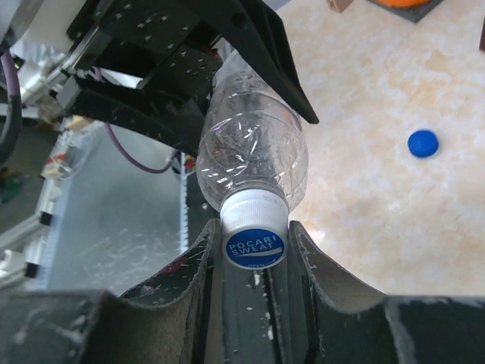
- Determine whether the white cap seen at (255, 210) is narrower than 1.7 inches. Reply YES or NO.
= YES
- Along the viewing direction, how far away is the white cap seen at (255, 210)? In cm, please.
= 13.4
